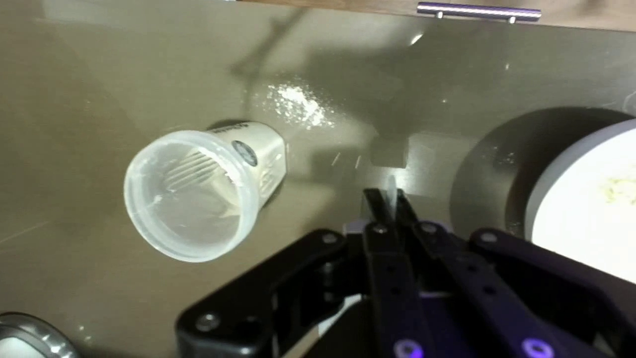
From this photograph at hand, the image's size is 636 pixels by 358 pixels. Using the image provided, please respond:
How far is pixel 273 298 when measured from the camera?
0.09 metres

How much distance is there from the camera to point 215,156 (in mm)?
237

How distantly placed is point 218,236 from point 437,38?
0.24 metres

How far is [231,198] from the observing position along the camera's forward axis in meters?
0.34

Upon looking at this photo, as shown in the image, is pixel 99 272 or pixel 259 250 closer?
pixel 259 250

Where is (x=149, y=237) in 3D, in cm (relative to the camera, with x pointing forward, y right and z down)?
(25.9, -12.1, 4.1)

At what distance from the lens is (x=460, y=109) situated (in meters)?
0.32

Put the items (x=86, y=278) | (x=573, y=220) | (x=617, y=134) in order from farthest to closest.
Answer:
(x=86, y=278) > (x=573, y=220) > (x=617, y=134)

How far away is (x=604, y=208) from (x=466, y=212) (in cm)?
10.4

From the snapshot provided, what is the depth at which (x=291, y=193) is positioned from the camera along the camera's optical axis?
37.3 centimetres

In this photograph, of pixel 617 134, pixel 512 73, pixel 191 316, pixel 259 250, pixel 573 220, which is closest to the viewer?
pixel 191 316

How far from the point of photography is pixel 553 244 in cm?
27.6

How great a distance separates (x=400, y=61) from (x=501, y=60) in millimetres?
81

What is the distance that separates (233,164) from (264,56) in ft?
0.47

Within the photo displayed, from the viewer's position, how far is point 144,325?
1.559 ft

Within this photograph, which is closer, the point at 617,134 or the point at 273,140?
the point at 617,134

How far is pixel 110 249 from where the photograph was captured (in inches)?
17.64

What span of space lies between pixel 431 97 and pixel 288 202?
17.2 cm

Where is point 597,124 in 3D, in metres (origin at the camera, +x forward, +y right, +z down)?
(0.298, 0.227, -0.045)

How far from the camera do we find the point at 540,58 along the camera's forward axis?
293mm

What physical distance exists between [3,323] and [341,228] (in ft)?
1.66

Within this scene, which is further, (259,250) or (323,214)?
(259,250)

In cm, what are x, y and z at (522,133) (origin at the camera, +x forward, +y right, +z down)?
(31.2, 17.3, -4.0)
